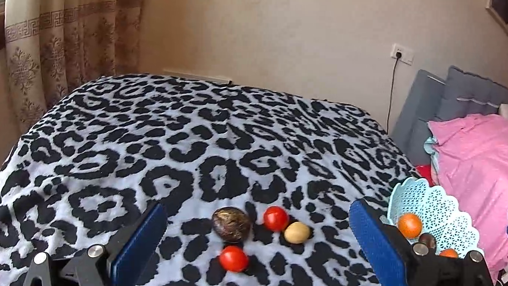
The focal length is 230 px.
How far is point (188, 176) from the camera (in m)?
0.284
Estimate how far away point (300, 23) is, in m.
1.076
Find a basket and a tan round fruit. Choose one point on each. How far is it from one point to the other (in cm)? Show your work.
Basket: pixel (438, 210), depth ≈ 29.2 cm
Tan round fruit: pixel (298, 232), depth ≈ 23.6 cm
Gap across the image ≈ 27.3 cm
Depth gap = 29.2 - 23.6 = 5.6 cm
Total distance = √(gap across the image² + depth gap²) = √(27.3² + 5.6²) = 27.9 cm
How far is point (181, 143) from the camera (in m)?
0.327
